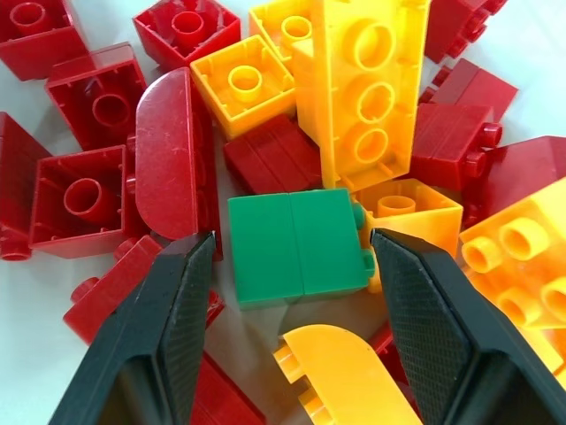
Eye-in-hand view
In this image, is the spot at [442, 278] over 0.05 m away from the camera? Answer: Yes
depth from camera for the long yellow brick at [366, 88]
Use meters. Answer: 0.099 m
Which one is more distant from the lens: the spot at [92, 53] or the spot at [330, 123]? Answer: The spot at [92, 53]
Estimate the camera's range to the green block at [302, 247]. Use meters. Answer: 0.103 m
